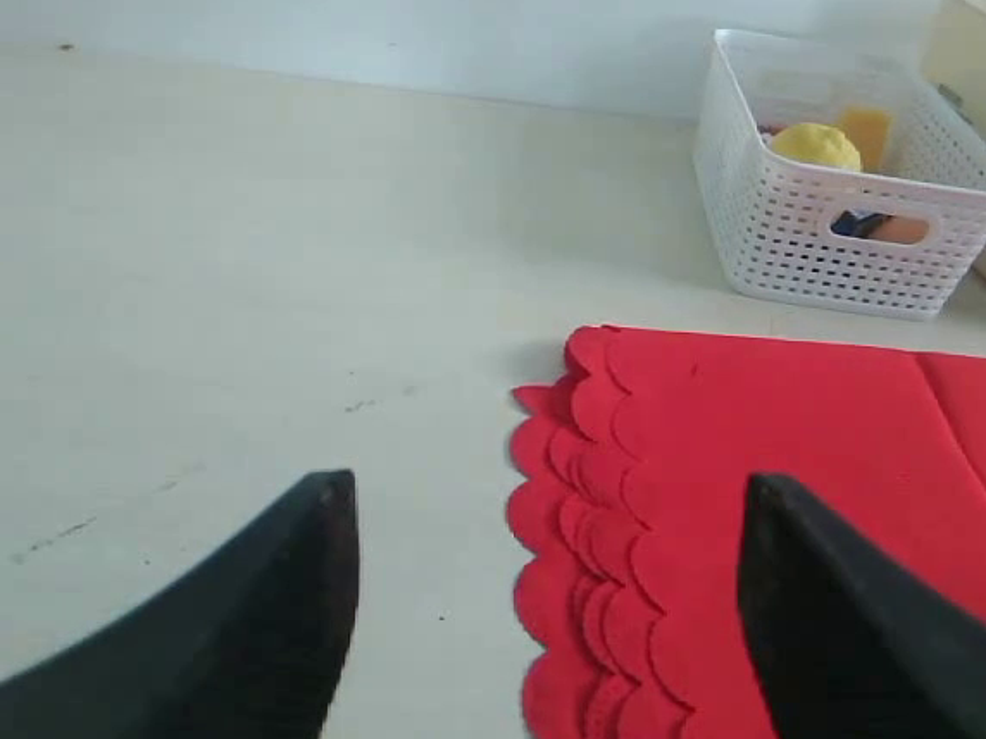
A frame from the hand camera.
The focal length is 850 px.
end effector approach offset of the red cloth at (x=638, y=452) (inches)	9
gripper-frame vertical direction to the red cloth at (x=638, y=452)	down
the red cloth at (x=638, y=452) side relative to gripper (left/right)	right
